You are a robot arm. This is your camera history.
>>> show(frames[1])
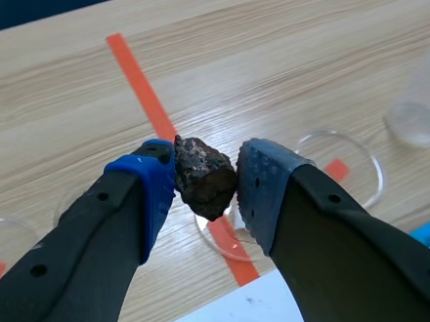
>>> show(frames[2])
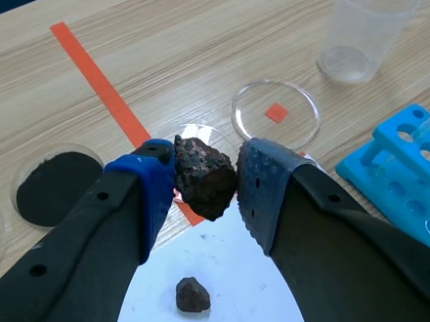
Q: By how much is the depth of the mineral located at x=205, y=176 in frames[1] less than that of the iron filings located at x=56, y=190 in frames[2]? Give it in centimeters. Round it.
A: 22
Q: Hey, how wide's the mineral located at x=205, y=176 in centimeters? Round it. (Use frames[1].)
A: 2
